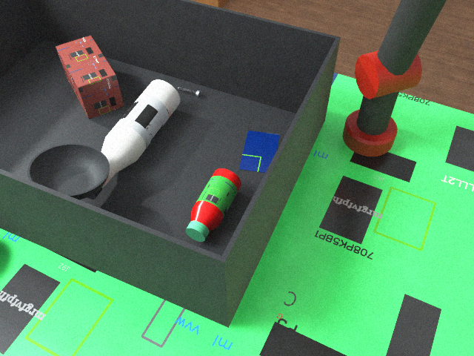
The estimate for the length of the bottle at 212,203 is 11.2 centimeters.
The span of the bottle at 212,203 from edge to edge is 4.3 centimeters.
Depth comparison of the box and the bottle at 212,203: the farther is the box.
